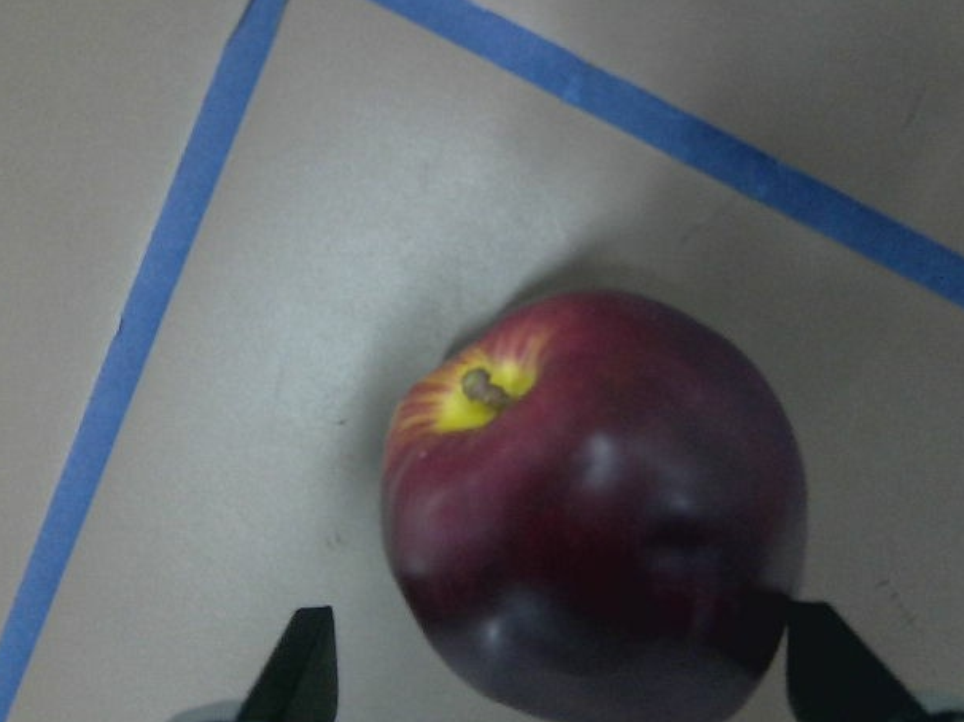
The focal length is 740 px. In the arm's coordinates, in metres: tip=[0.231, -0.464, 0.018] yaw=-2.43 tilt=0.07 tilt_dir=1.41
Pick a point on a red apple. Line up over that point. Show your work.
Red apple: pixel (594, 476)
Going straight down, the gripper lands at: (554, 620)
Error right in the picture ~ 0.007 m
Error up in the picture ~ 0.042 m
Picture right, in the arm's axes = (cos(yaw), sin(yaw)) = (cos(-2.43), sin(-2.43)) = (-0.757, -0.653)
Picture up, in the arm's axes = (-sin(yaw), cos(yaw)) = (0.653, -0.757)
Move = error right * picture right + error up * picture up = 0.007 * (-0.757, -0.653) + 0.042 * (0.653, -0.757) = (0.022, -0.036) m
Goal = tip + move = (0.231, -0.464) + (0.022, -0.036) = (0.253, -0.500) m
Distance to move = sqrt(0.022**2 + (-0.036)**2) = 0.042 m
Lined up already (within 0.02 m)? 0.042 >= 0.02, so no
